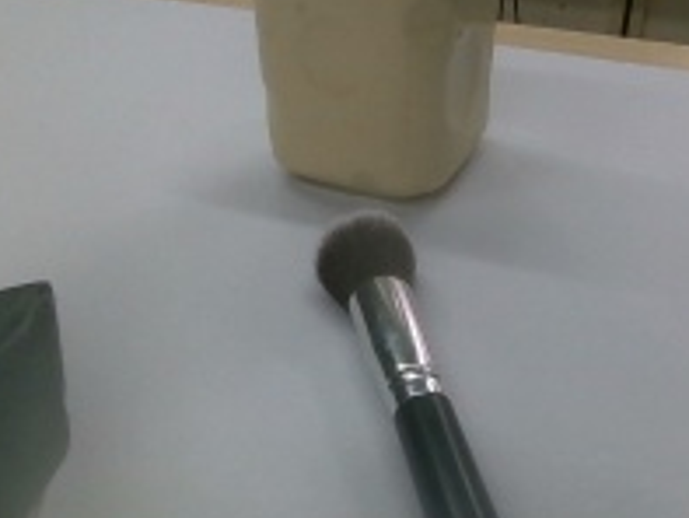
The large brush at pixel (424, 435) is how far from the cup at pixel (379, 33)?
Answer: 0.146 m
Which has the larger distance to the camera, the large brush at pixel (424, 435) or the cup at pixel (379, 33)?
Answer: The cup
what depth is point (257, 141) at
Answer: 0.368 m
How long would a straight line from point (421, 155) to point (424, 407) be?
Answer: 0.126 m
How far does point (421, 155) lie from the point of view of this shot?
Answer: 0.297 m
